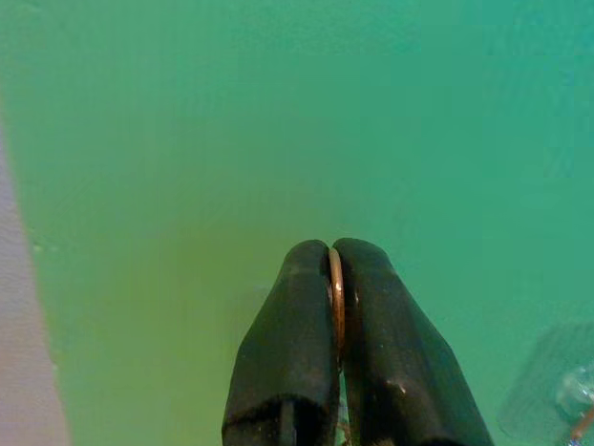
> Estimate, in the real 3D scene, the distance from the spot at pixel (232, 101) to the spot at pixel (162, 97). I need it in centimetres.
approx. 1.8 cm
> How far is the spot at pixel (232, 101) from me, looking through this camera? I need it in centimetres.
approx. 10.0 cm
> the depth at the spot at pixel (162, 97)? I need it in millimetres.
approx. 101 mm
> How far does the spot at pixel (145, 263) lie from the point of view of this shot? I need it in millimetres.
approx. 124 mm
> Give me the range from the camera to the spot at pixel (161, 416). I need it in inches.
approx. 6.2 in
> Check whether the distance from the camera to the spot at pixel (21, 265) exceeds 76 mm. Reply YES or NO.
YES
